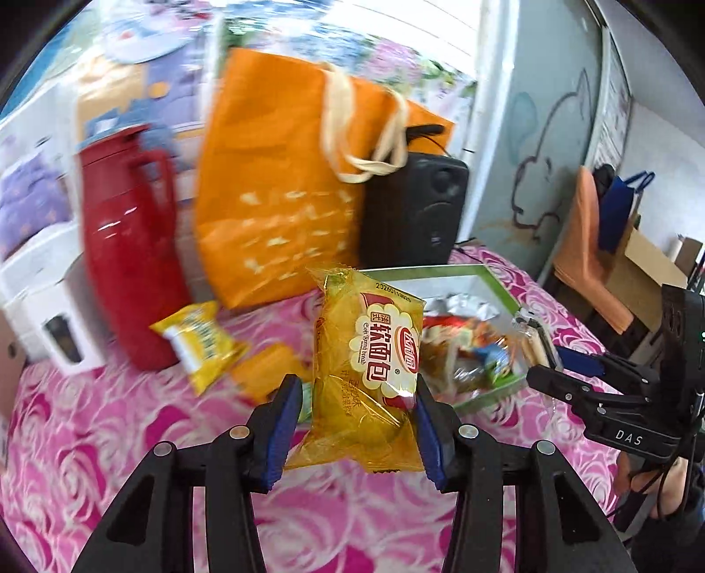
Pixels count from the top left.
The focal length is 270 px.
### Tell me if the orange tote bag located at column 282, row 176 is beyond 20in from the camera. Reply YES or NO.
NO

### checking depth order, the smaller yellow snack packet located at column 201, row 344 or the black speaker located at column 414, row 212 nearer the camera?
smaller yellow snack packet

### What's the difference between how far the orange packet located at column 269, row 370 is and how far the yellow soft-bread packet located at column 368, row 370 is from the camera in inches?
7.2

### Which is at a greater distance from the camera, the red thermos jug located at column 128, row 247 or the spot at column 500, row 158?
spot at column 500, row 158

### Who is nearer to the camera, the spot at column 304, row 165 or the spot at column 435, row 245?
spot at column 304, row 165

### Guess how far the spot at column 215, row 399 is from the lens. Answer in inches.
10.6

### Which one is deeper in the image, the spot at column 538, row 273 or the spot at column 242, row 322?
spot at column 538, row 273

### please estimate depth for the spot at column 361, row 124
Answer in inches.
12.4

